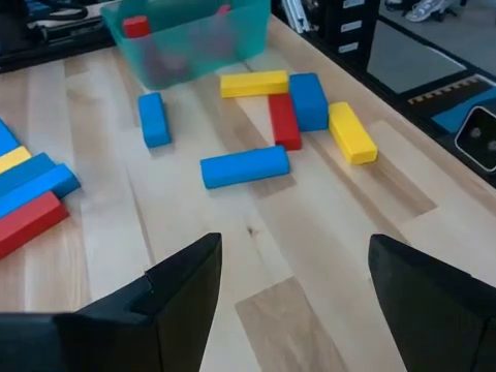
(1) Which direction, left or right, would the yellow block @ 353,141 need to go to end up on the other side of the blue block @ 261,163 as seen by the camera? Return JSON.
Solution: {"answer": "left"}
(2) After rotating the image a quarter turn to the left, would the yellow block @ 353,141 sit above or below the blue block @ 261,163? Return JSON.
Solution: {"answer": "above"}
